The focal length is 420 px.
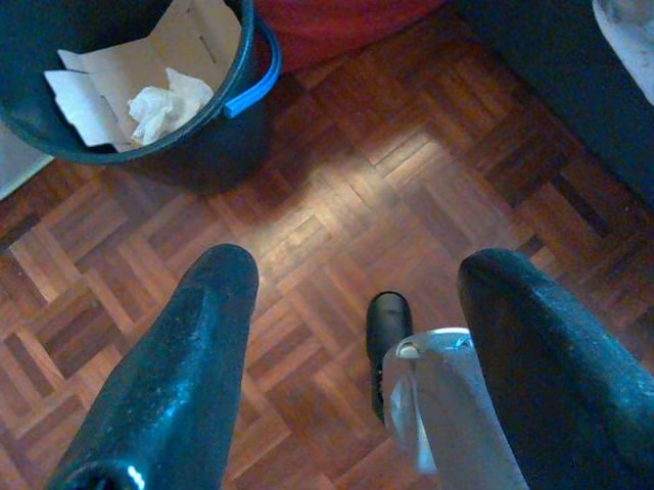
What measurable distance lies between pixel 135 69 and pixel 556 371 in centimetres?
65.5

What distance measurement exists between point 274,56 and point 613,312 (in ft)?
2.024

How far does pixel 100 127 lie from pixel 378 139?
1.325ft

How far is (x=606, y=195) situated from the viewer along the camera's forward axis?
646 mm

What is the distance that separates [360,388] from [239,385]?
1.915 ft

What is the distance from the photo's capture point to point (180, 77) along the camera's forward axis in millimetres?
577

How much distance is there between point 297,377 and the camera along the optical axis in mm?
635

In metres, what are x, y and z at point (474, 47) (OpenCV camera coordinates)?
(0.253, -0.334, 0.686)

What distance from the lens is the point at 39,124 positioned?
0.472m

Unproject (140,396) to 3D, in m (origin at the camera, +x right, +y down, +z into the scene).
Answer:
(-0.024, 0.020, 0.054)

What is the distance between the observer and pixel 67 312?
0.675m

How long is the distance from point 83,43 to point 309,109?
32.8 centimetres

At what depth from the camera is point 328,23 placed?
1.951 feet

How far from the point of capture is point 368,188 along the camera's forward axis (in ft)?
2.183

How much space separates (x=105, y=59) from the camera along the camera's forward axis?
1.845ft

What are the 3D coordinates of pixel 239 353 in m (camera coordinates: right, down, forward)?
(-0.016, 0.021, 0.079)

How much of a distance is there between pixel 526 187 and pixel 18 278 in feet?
2.778

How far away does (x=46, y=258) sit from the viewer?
27.07 inches
